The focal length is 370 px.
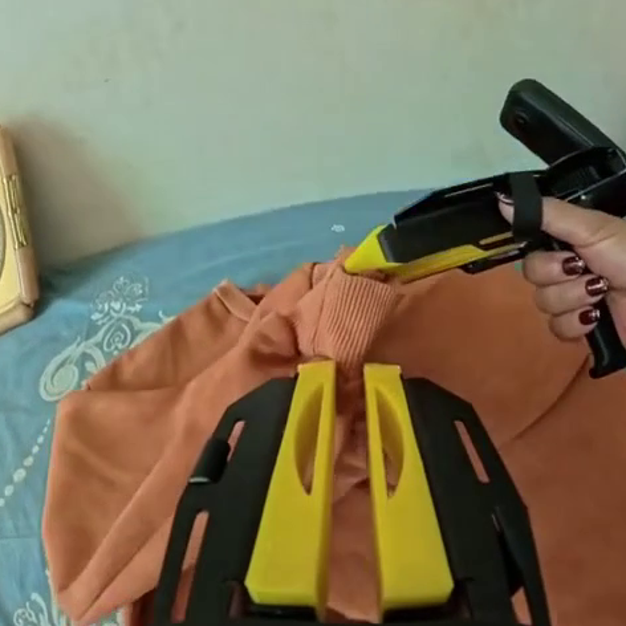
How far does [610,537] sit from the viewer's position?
22.3 cm

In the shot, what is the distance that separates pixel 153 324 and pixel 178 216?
33.0cm

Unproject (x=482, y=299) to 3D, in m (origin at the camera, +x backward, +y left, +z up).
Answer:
(-0.498, -0.238, 0.026)

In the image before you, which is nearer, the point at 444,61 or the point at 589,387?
the point at 589,387

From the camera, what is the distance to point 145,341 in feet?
1.560

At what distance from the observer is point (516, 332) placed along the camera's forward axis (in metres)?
0.445

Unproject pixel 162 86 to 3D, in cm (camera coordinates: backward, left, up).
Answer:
(-62.2, 28.7, 43.4)

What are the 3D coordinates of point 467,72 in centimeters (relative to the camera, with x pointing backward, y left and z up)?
(-73.9, -33.6, 57.6)

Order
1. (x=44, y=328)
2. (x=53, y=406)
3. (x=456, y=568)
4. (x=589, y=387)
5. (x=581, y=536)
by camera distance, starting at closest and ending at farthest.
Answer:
(x=456, y=568) < (x=581, y=536) < (x=589, y=387) < (x=53, y=406) < (x=44, y=328)

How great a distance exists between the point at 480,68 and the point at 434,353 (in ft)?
2.449

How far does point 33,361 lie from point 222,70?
0.604 metres

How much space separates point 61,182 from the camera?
25.84 inches

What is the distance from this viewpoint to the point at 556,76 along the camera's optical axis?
77.6cm

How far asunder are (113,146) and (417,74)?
637 millimetres

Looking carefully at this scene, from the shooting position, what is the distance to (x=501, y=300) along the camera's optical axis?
0.491 metres

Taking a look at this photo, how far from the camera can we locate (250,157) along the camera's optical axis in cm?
75.1

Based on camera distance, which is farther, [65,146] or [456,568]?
[65,146]

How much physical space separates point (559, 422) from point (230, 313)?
43.8cm

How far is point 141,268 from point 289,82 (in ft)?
1.500

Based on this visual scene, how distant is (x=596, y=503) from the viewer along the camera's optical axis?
0.253 meters

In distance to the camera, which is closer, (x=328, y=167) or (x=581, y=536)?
(x=581, y=536)

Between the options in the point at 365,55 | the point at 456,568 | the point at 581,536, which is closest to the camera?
the point at 456,568

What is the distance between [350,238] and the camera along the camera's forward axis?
0.668 metres
